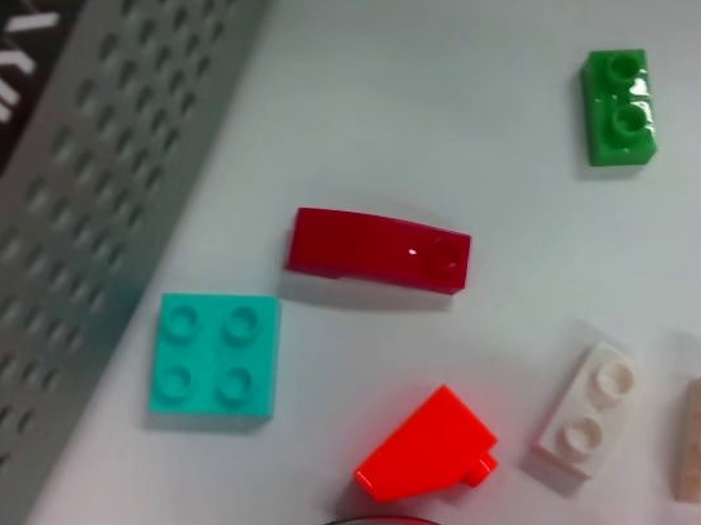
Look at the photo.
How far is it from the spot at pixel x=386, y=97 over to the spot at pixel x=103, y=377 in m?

~0.113m

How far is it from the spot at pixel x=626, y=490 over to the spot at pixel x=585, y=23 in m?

~0.133m

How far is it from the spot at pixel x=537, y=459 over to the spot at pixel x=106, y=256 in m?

~0.118m

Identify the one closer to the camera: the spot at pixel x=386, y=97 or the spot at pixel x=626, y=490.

the spot at pixel x=626, y=490

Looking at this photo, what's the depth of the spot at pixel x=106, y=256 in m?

~0.179m

